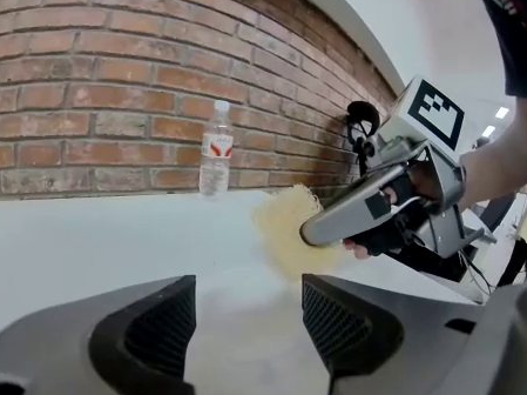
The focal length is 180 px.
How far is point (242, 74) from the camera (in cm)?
42.4
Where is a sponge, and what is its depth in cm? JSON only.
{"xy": [281, 218], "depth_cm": 16.2}
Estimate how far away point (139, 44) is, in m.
0.276
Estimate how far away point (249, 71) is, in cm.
43.0
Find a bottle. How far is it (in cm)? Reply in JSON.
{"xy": [218, 134], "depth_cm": 36.2}
